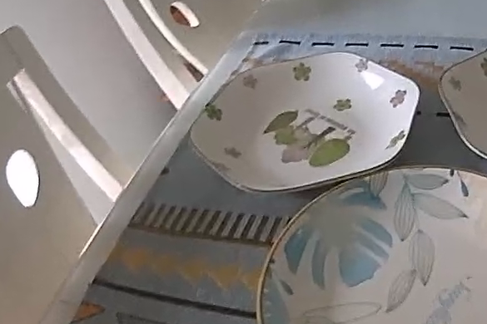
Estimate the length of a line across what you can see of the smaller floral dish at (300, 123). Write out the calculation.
Physical size ≈ 19.1 cm
Edges: (191, 143), (417, 102)
Apparent size = √((417 − 191)² + (143 − 102)²) = 230 px
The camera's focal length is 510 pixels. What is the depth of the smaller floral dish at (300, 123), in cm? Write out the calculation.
Depth = focal length × physical size ÷ apparent size = 510 × 19.1 ÷ 230 = 42.4 cm
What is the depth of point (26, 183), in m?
0.449
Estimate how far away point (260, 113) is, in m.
0.467
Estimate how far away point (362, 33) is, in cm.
56.7
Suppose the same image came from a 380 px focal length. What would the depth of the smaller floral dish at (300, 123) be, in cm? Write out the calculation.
Depth = focal length × physical size ÷ apparent size = 380 × 19.1 ÷ 230 = 31.6 cm
